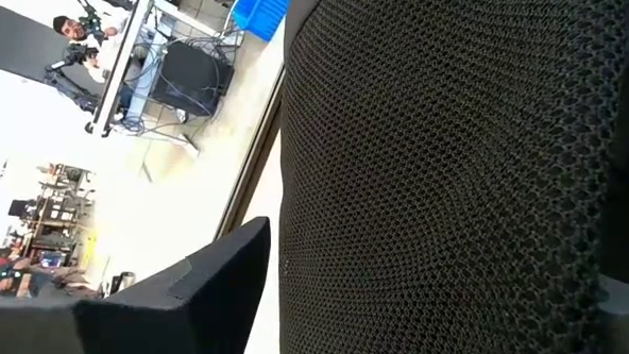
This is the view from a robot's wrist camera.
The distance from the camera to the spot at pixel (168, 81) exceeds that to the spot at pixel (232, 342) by 2.70 meters.
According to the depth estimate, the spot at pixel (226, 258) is 0.08 meters from the camera.
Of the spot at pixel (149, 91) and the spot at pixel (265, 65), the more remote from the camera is the spot at pixel (149, 91).
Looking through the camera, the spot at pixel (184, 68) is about 2.77 meters away.
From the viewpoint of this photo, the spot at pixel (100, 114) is 2.78 meters away.
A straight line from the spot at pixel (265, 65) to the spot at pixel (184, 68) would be 0.77 meters long.
